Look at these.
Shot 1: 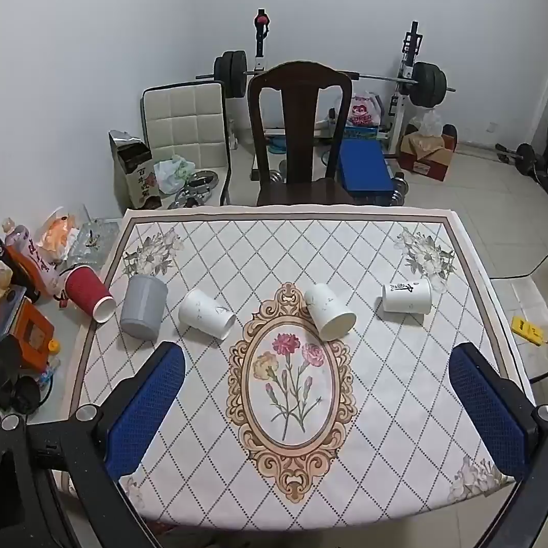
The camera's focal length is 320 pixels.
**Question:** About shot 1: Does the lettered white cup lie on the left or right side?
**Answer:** right

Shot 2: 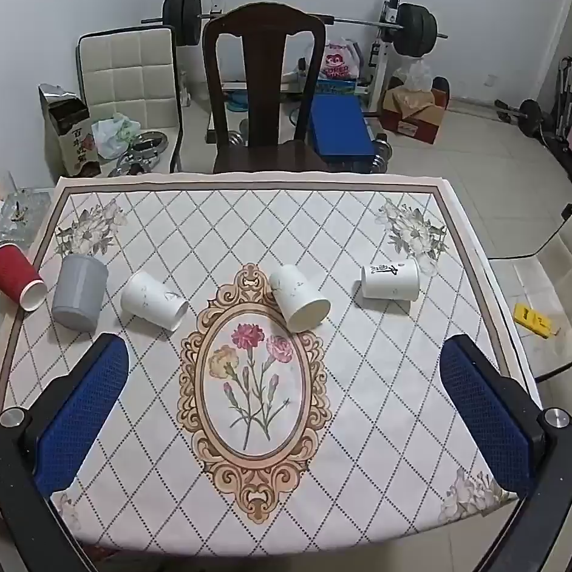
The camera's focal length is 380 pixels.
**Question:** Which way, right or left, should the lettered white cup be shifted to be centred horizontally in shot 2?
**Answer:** left

